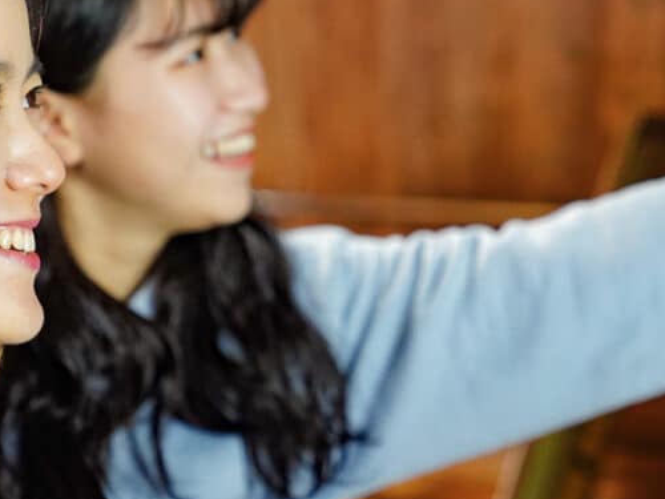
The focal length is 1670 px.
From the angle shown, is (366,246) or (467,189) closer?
(366,246)

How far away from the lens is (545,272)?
5.22ft

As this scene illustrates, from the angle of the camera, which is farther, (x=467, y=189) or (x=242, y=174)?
(x=467, y=189)

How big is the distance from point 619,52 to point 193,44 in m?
1.48

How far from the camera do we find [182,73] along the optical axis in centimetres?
156

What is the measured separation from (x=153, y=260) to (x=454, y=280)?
295 millimetres

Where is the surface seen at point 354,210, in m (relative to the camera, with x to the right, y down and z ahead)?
(0.04, -0.07, 3.12)

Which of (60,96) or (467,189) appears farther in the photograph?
(467,189)

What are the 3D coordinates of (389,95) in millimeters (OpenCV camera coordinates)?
(104, -284, 3079)

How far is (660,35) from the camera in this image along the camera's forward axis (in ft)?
9.41

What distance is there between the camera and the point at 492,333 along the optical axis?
1.58 metres

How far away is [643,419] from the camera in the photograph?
9.62 feet

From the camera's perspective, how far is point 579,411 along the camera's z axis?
1.58 metres

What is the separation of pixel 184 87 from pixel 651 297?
0.48m

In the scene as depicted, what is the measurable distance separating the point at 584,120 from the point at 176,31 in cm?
150

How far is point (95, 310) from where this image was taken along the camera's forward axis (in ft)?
5.15

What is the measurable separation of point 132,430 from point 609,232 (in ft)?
1.61

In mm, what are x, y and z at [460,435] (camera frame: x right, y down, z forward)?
(122, 177, 1595)

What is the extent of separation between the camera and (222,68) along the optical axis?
1572 mm

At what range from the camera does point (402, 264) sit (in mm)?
1662

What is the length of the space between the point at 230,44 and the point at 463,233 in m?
0.31
